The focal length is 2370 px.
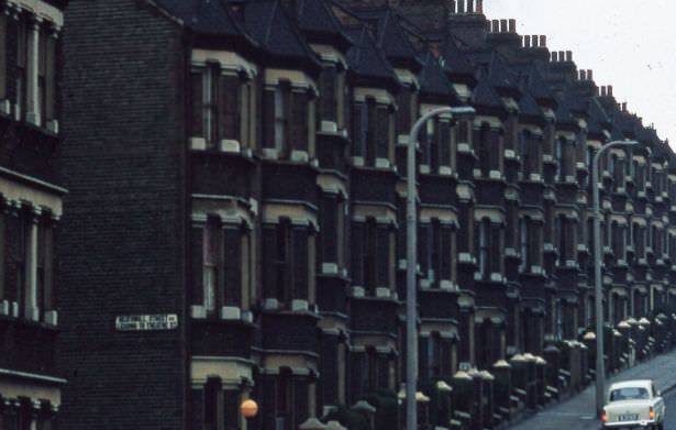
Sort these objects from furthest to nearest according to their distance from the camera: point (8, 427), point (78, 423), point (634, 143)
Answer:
point (634, 143), point (78, 423), point (8, 427)

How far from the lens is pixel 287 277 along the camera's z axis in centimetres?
5995

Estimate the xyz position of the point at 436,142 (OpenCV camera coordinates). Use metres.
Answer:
(3.23, -2.37, 77.44)

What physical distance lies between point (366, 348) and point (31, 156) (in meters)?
24.8

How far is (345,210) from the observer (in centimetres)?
6607

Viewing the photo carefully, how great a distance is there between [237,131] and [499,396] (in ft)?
78.8

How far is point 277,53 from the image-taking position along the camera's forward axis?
59.7m

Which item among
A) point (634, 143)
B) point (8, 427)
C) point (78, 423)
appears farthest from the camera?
point (634, 143)

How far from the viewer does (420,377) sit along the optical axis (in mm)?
74343

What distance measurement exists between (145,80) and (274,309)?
745 cm

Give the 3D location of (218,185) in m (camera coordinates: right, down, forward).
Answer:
(-2.81, -0.70, 55.66)

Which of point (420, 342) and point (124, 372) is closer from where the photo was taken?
point (124, 372)

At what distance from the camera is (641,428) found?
229ft

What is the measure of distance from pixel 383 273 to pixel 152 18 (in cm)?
1673

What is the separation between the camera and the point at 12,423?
44.2 metres

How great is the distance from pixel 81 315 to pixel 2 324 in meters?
12.1

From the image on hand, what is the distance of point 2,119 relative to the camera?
43.5 m

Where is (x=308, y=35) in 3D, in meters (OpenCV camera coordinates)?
(-0.80, -4.80, 63.50)

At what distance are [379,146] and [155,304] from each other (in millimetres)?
16145

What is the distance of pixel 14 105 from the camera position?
4437cm

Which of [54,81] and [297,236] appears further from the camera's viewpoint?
[297,236]

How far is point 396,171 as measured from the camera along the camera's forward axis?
231 ft

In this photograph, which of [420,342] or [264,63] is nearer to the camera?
[264,63]
